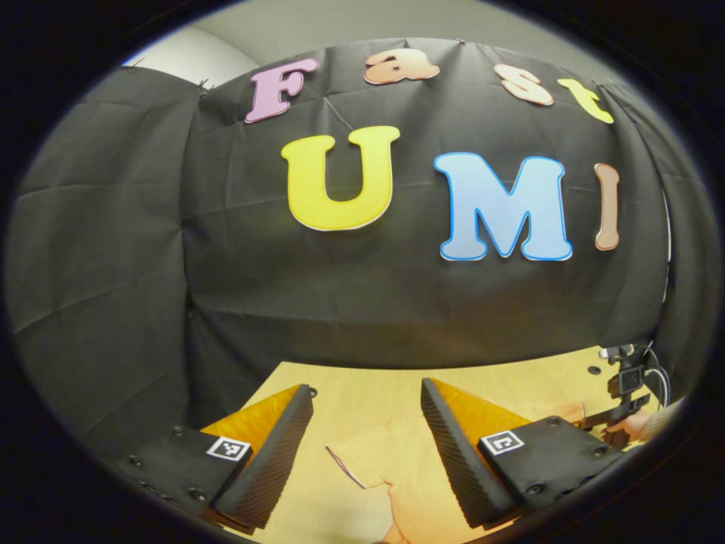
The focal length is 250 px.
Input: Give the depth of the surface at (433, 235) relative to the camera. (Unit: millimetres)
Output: The range from the camera to the surface at (433, 235) is 658 millimetres.
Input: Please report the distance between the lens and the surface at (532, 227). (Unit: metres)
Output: The estimated depth of the surface at (532, 227) from the camera is 0.59 metres.
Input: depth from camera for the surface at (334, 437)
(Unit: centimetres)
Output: The z-distance from the camera to the surface at (334, 437) is 42 centimetres.
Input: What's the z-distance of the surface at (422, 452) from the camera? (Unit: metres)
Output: In camera coordinates, the surface at (422, 452) has a depth of 0.35 metres.
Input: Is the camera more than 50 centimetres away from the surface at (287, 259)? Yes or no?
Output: yes
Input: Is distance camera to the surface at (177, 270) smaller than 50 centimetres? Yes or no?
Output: no
